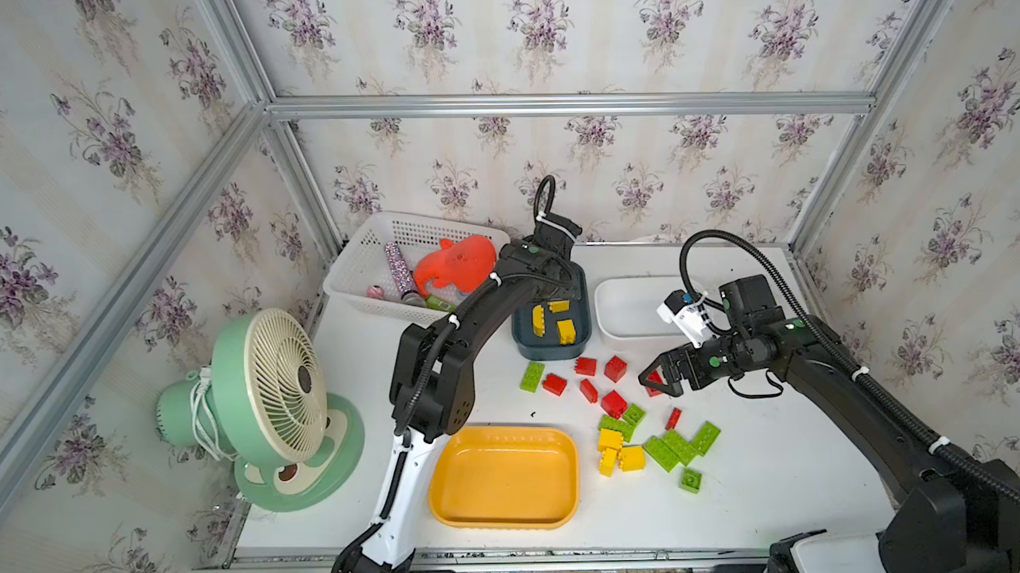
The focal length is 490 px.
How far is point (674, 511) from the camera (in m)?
0.84
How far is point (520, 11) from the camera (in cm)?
90.8
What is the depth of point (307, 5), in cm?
89.1
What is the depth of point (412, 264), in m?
1.17
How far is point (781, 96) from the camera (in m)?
0.99
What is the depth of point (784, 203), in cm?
121.8
